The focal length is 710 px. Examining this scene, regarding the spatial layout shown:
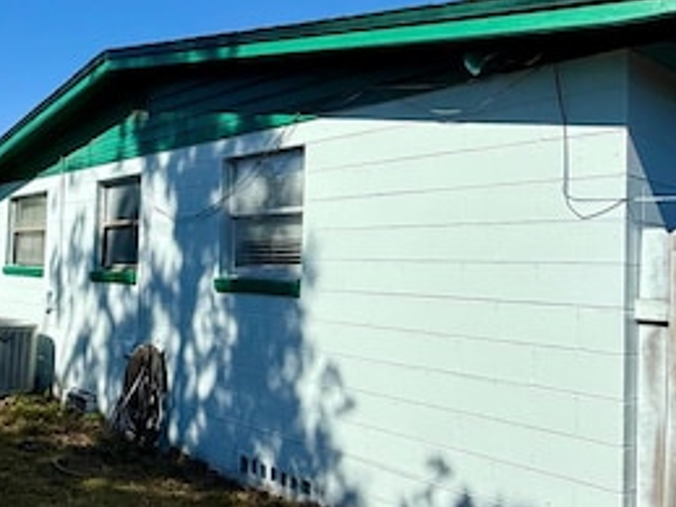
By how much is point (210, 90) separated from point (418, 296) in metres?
2.97

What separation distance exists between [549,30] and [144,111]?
4.50 m

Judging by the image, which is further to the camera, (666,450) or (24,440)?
(24,440)

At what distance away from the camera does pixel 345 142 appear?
525cm

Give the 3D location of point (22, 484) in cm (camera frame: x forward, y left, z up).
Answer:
(531, 253, -185)

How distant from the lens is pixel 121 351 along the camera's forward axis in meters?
7.46

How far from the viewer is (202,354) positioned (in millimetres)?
6365

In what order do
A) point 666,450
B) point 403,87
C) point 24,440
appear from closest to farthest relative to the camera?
1. point 666,450
2. point 403,87
3. point 24,440

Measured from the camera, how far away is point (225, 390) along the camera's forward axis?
6.11 m

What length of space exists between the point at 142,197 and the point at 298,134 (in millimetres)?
2420

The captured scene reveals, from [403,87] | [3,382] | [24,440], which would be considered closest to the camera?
[403,87]

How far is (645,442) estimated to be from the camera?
3.91 meters

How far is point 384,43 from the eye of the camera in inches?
183

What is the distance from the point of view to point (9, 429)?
23.1 ft

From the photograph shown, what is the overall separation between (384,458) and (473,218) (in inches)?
66.3

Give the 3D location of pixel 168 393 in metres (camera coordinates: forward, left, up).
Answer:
(6.72, 1.68, -1.35)

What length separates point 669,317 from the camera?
388 centimetres

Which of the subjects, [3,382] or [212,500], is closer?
[212,500]

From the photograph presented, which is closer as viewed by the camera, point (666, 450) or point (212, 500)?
point (666, 450)

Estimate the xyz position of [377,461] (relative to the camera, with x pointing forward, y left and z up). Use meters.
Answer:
(4.92, -0.21, -1.38)

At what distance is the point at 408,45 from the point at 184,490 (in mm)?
3757

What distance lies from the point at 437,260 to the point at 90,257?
5016 millimetres

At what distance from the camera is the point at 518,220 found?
4.30 meters
